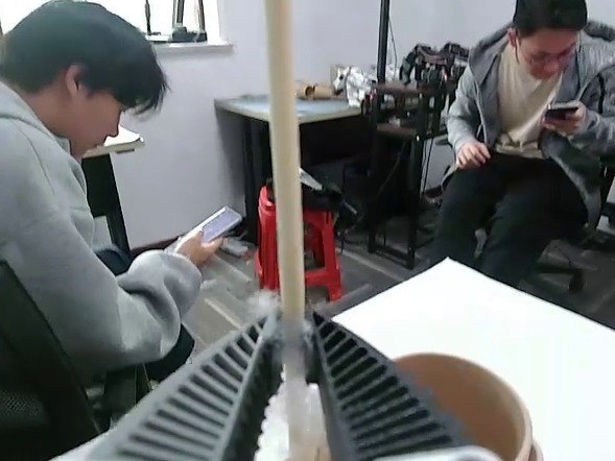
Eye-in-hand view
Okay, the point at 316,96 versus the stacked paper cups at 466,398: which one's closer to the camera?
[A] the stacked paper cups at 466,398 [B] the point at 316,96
A
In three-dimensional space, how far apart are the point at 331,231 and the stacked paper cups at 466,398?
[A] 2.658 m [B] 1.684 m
B
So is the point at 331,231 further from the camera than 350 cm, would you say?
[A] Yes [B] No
B
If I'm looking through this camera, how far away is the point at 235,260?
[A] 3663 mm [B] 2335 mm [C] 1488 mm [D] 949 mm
B
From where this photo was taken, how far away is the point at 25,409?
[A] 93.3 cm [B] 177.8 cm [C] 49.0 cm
C
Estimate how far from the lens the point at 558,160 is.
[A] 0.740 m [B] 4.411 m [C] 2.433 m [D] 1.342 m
D
